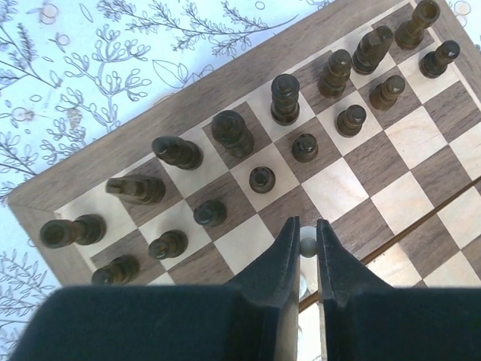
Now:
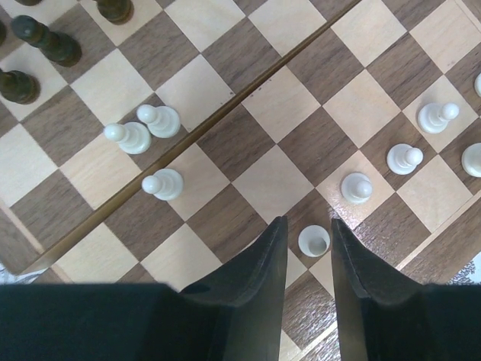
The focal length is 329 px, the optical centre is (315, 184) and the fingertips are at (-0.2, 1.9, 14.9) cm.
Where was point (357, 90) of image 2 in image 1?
[452, 268]
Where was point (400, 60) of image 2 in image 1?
out of view
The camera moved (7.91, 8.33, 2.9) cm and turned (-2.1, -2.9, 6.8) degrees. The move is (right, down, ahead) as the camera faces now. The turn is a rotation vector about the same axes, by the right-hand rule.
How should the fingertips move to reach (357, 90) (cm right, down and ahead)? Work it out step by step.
Match in image 1: (452, 268)
Lens distortion: small
Corrected for the turn = (452, 268) rotated by (2.1, 2.9, -6.8) degrees = (479, 239)
Shift in y = 239 - 90 = 149 px
Pixels from centre = 239 - 184 = 55 px
Depth = (focal length * move down - pixels from centre * move ahead) / shift = (329 * 8.33 - 55 * 2.9) / 149 = (2740.57 - 159.5) / 149 = 2581.07 / 149 = 17.3 cm
Right of the camera = (x - centre x) * depth / focal length = (357 - 315) * 17.3 / 329 = 2.2 cm
Down from the camera = (y - centre y) * depth / focal length = (90 - 184) * 17.3 / 329 = -4.9 cm
Offset = (right, down, depth) - fingertips = (2.2, -4.9, 17.3) - (-0.2, 1.9, 14.9) = (2.4, -6.8, 2.4) cm
Is that point where the fingertips would close? no
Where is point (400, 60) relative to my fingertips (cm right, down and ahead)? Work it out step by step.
Match in image 1: out of view, so can't triangulate
Depth by eye: about 17.3 cm
Right of the camera = (x - centre x) * depth / focal length = (400 - 315) * 17.3 / 329 = 4.5 cm
Down from the camera = (y - centre y) * depth / focal length = (60 - 184) * 17.3 / 329 = -6.5 cm
Offset = (right, down, depth) - fingertips = (4.5, -6.5, 17.3) - (-0.2, 1.9, 14.9) = (4.7, -8.4, 2.4) cm
Is that point where the fingertips would close? no
